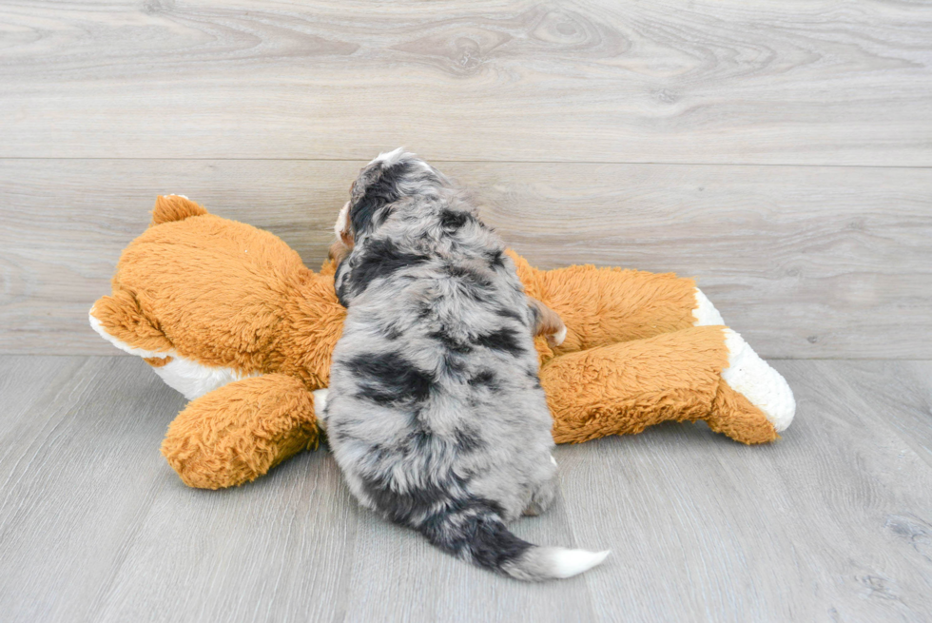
Find the distance between the spot at (499, 374) and the camera. Use meters. around 0.650 m
For this image, is the blue merle puppy less than 0.3 m away from the camera? True or false? false
Please compute the straight-line distance between the brown plush toy at pixel (295, 323) and the blue merle puppy at pixel (440, 374). Use meters. around 0.170 m
How far back from the lens is the brown plush toy (meters)? around 0.744 m
If I'm looking through this camera, how far away is the spot at (843, 382) (meters)? around 0.902 m
